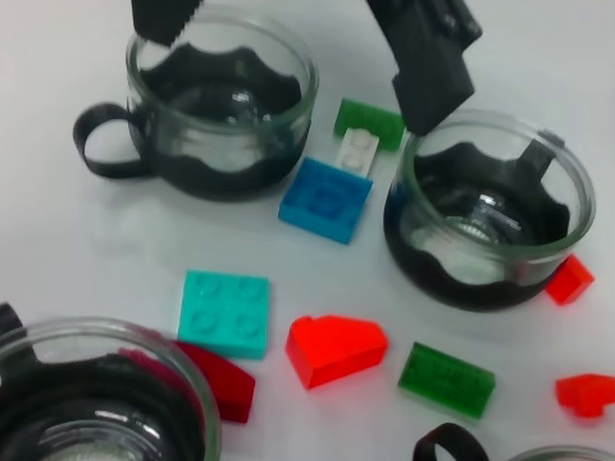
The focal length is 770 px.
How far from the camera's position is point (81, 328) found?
0.240 metres

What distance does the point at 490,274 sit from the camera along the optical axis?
0.918 feet

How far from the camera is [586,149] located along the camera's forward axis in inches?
15.14

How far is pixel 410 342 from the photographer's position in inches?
11.67

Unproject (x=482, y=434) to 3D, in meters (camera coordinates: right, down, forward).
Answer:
(0.063, 0.073, 0.276)

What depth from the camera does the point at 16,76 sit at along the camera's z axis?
35.5 cm

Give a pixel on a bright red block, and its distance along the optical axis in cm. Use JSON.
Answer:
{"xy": [335, 347], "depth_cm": 27.3}

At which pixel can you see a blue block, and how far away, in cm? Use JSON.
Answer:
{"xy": [327, 200], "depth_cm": 32.2}

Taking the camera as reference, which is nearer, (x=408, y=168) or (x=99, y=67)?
(x=408, y=168)

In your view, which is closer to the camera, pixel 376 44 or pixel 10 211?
pixel 10 211

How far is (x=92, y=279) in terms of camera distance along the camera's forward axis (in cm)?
29.1

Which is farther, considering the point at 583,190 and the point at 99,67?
the point at 99,67

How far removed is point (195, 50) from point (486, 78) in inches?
6.44

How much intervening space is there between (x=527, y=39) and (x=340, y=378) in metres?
0.251

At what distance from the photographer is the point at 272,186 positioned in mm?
329

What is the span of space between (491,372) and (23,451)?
15.8cm

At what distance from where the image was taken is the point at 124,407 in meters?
0.244

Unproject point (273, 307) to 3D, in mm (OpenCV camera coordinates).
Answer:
(-13, 30, 297)

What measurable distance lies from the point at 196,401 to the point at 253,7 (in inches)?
9.85
